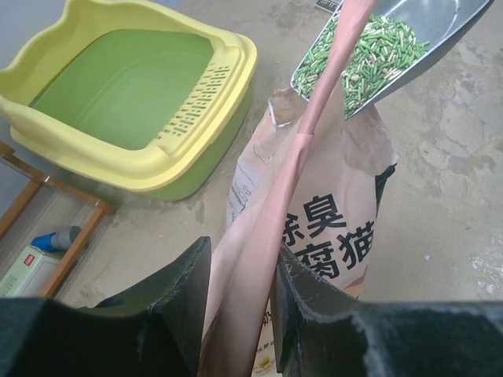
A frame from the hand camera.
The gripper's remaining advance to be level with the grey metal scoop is 11.2 cm.
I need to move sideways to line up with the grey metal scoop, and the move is 11.9 cm right.
